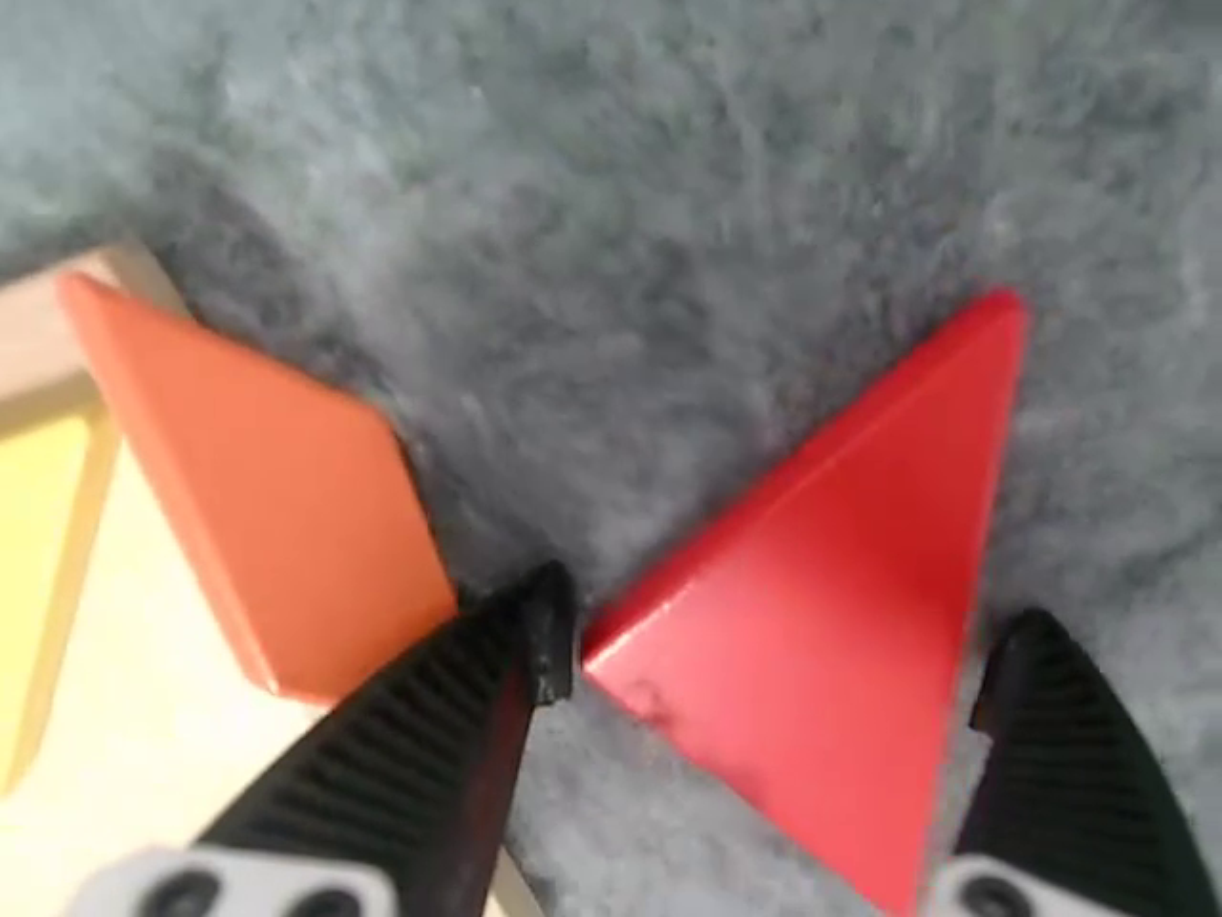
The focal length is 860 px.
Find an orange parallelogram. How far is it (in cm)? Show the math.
Location: (258, 507)
Edge pixels: (161, 507), (362, 405)
Size in the image = √((362 - 161)² + (507 - 405)²) = 225 px
Real size ≈ 2.5 cm
Depth = focal length × real size / size in the image = 860 × 2.5 / 225 = 9.6 cm
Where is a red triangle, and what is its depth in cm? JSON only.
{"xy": [821, 631], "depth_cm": 11.6}
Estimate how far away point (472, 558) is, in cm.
12.1
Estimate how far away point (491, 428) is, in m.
0.112
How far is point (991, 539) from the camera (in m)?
0.115
